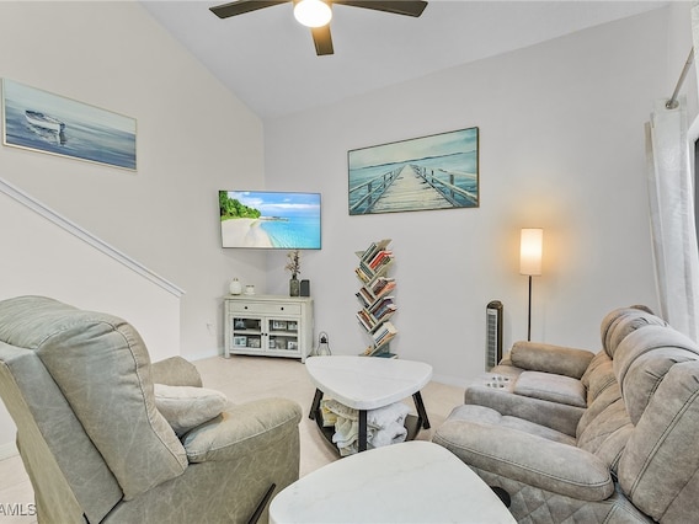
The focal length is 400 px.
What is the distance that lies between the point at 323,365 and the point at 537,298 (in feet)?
6.00

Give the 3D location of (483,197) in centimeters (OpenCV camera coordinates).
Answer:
(115, -56, 350)

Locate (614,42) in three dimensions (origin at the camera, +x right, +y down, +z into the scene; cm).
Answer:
(190, -157, 291)

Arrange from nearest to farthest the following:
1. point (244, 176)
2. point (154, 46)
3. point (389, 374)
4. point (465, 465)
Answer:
1. point (465, 465)
2. point (389, 374)
3. point (154, 46)
4. point (244, 176)

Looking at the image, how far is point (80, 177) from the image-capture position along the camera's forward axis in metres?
3.52

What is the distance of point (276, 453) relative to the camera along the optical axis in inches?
62.0

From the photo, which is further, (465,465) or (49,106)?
(49,106)

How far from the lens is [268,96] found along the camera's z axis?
468 centimetres

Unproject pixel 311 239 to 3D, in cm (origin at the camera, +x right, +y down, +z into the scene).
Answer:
(-43, -26, 456)

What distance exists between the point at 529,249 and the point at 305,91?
291 cm

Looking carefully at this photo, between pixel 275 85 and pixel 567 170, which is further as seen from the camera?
pixel 275 85

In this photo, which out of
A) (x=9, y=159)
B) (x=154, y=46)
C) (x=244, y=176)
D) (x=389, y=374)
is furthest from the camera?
(x=244, y=176)

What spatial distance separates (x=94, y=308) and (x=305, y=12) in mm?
2260

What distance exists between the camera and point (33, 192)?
3.23 m

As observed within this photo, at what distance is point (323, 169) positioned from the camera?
180 inches

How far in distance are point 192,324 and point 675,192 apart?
168 inches

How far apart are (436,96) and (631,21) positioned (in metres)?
1.48

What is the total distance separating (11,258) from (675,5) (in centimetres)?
432

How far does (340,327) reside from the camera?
4.51 m

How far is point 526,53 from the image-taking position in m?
3.26

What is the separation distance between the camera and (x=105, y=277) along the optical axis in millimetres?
2681

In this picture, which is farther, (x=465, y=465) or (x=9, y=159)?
(x=9, y=159)

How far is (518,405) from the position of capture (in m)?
1.99
